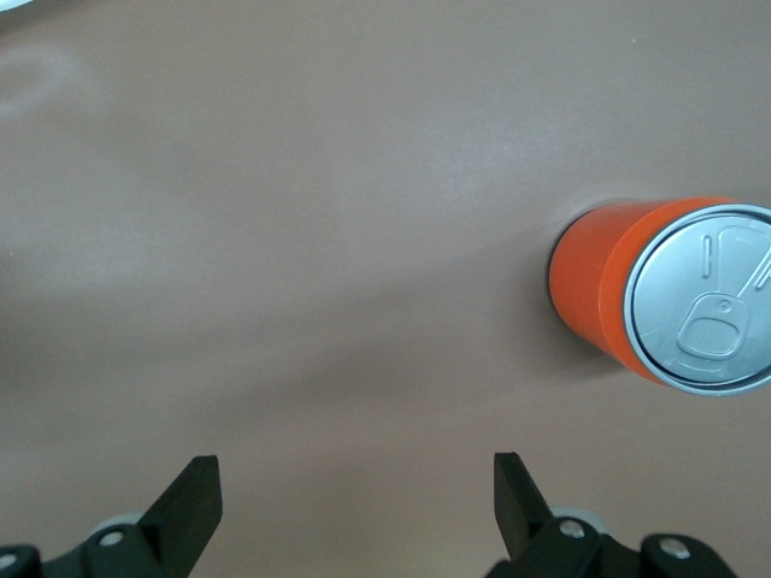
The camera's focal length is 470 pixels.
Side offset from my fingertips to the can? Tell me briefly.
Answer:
249 millimeters right, more or less.
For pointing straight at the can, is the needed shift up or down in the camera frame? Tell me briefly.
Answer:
Direction: up.
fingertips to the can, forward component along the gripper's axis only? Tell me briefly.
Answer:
About 238 millimeters.
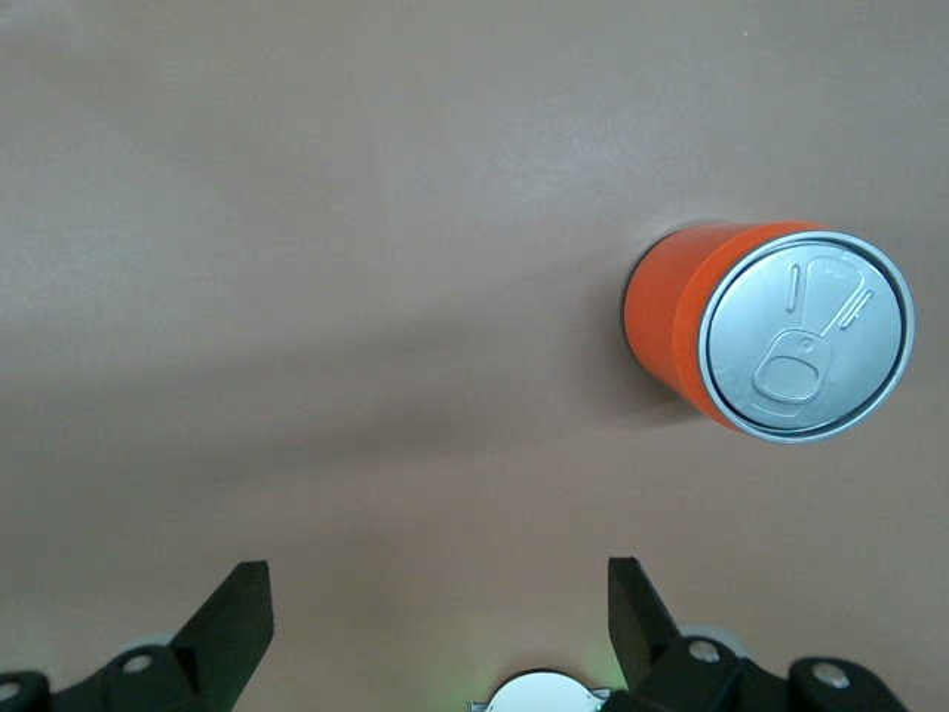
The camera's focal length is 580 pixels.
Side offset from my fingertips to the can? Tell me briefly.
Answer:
246 millimeters right, more or less.
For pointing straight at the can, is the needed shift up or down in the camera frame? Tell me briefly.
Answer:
Direction: up.
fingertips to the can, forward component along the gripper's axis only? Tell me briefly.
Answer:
About 283 millimeters.
